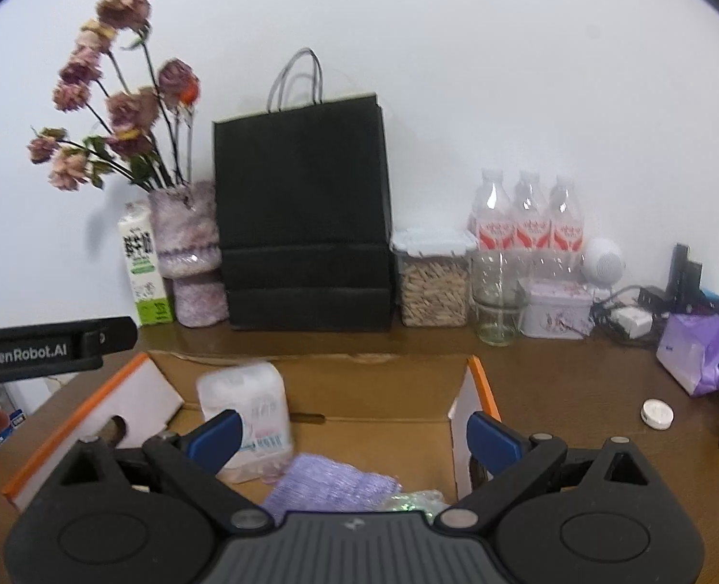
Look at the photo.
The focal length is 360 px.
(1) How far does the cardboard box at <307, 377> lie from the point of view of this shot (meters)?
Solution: 0.318 meters
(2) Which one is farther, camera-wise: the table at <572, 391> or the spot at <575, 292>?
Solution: the spot at <575, 292>
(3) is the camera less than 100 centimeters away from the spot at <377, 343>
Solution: yes
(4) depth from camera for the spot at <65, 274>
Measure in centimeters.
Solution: 73.9 centimeters
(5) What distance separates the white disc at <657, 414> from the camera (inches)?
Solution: 10.3 inches
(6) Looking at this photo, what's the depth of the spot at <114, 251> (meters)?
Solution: 0.688 meters
